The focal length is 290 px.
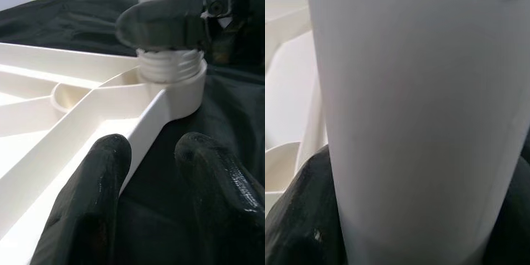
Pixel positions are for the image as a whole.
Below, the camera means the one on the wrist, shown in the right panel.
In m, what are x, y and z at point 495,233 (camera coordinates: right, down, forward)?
(0.020, 0.021, 0.062)

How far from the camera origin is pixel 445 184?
5.2cm

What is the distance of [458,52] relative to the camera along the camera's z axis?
46mm

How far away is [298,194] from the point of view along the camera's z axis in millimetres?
60

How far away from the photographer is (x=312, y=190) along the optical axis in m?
0.060

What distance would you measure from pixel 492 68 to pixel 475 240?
0.034m

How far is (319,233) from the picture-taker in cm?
5.4

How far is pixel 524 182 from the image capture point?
62 millimetres

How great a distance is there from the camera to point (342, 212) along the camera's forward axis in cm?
6.0

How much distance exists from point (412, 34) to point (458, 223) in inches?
1.37

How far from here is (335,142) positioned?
2.19 inches

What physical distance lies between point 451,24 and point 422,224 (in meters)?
0.035

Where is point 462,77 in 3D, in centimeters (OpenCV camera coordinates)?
(1.1, -0.9, 4.9)
